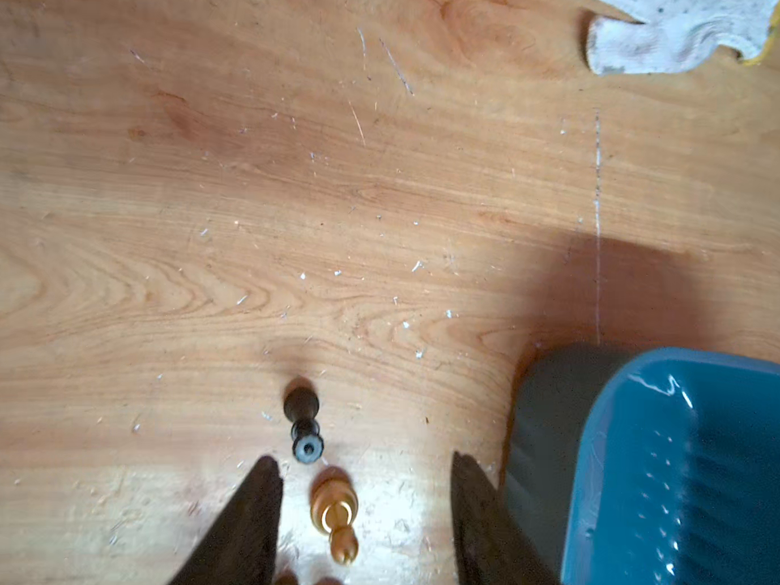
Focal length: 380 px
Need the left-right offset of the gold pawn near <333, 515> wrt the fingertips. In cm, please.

Just about 1.4 cm to the left.

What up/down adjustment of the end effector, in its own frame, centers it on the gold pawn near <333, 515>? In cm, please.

The up/down offset of the gold pawn near <333, 515> from the tool axis, in the gripper frame, is 10.6 cm down.

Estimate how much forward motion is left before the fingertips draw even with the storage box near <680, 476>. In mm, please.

105 mm.

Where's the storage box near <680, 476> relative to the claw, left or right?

Easy: right.

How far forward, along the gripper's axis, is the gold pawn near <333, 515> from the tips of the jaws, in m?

Something like 0.053 m.

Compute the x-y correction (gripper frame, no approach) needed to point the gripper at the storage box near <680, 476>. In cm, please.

It's 21.7 cm to the right and 15.3 cm down.

